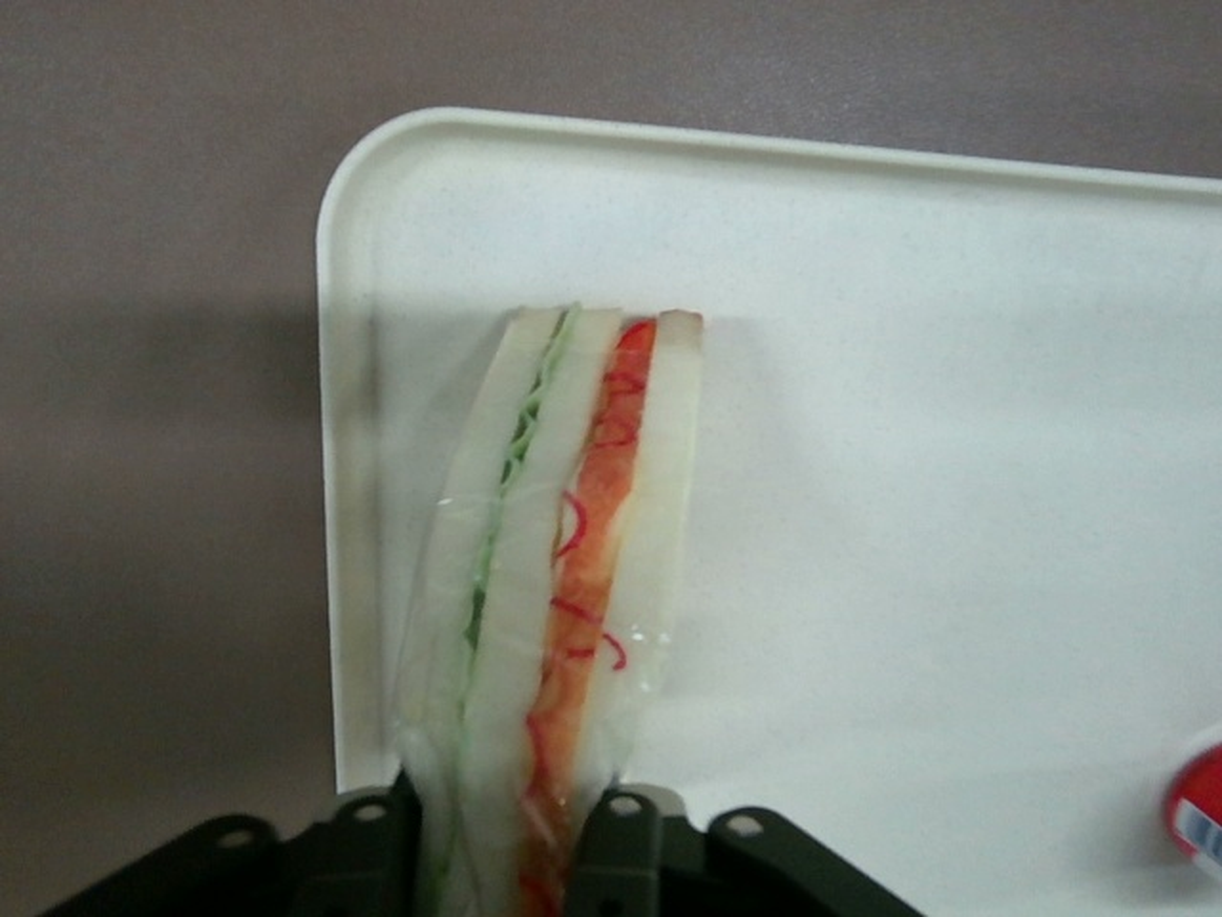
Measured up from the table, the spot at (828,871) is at 12.6 cm.
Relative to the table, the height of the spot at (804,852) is 12.2 cm.
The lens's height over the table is 20.1 cm.
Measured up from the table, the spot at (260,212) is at 0.0 cm.
